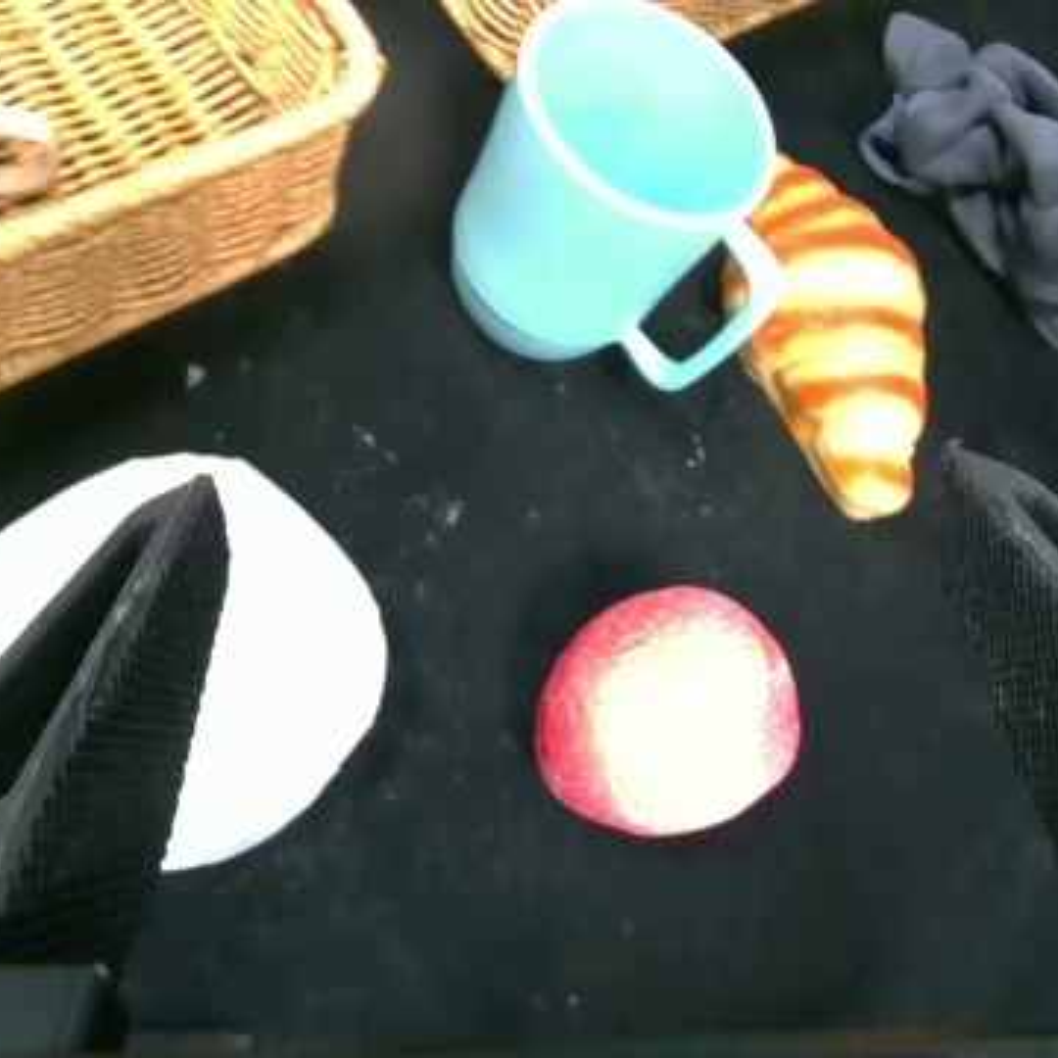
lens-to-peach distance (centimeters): 24.1
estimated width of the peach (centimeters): 7.2
